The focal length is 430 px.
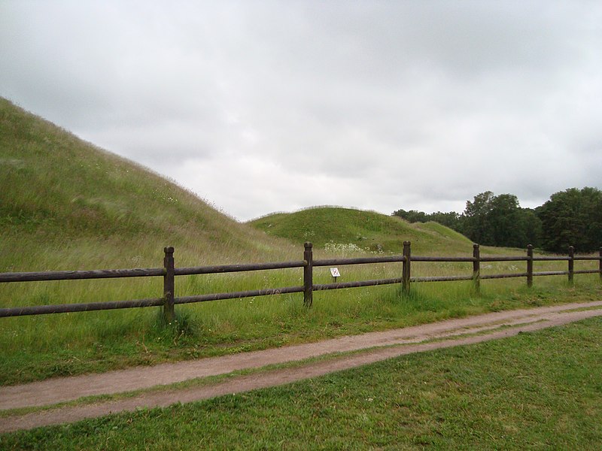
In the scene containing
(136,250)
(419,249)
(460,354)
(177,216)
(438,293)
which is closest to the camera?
(460,354)

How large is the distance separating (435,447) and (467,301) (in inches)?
328

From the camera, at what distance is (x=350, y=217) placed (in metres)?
43.7

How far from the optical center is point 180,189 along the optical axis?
28.8m

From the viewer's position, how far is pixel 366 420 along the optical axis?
423cm

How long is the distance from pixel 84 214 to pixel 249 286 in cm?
1065

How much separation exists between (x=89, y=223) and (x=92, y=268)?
6.69 metres

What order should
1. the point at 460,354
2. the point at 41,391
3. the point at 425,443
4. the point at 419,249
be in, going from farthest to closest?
1. the point at 419,249
2. the point at 460,354
3. the point at 41,391
4. the point at 425,443

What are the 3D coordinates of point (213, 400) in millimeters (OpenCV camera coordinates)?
(-943, 1882, 4629)

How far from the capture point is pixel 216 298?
25.7 ft

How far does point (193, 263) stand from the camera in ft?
42.0

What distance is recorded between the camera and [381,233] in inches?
1585

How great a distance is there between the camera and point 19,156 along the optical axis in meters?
19.8

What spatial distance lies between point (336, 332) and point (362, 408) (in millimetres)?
3631

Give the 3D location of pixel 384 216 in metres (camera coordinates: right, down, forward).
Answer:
(8.89, -1.00, 45.59)

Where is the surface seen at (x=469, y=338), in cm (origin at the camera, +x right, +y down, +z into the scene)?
(308, 206, 785)

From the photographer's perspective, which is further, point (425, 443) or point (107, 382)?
point (107, 382)

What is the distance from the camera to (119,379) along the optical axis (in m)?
5.68

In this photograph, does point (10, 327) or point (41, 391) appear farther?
point (10, 327)

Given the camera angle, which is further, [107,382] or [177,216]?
[177,216]

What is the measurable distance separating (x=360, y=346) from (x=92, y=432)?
439cm

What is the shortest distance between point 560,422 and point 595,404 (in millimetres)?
883

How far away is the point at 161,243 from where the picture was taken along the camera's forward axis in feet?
55.5
